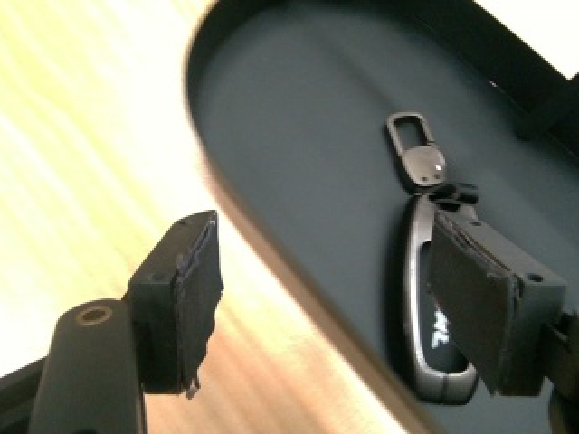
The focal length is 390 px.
(1) Estimate the camera's range to the spot at [350, 348].
Solution: 17.3 cm.
(2) Straight-line distance, the spot at [138, 214] to the spot at [76, 286]?
Solution: 4.2 cm.
(3) Estimate how far from the lens the spot at [301, 172] is.
Solution: 19.7 cm.
(4) In this picture, how far from the camera is the spot at [241, 114]?
Solution: 20.5 cm.
(5) Which lies at a shorter distance from the camera: the spot at [449, 78] or the spot at [76, 286]?
Solution: The spot at [76, 286].
